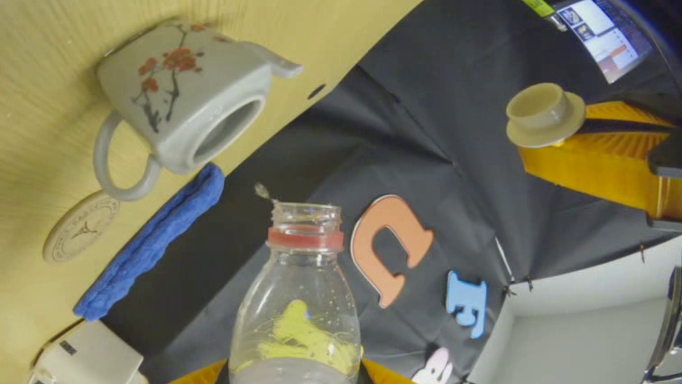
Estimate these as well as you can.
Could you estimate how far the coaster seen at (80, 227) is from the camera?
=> 18.0 centimeters.
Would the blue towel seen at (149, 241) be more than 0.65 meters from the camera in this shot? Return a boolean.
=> False
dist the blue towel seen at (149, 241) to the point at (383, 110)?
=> 80.0 centimeters.
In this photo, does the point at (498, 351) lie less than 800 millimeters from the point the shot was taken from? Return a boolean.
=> False
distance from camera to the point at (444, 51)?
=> 86.4 centimeters.
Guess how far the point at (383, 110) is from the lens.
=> 93.0 centimeters.
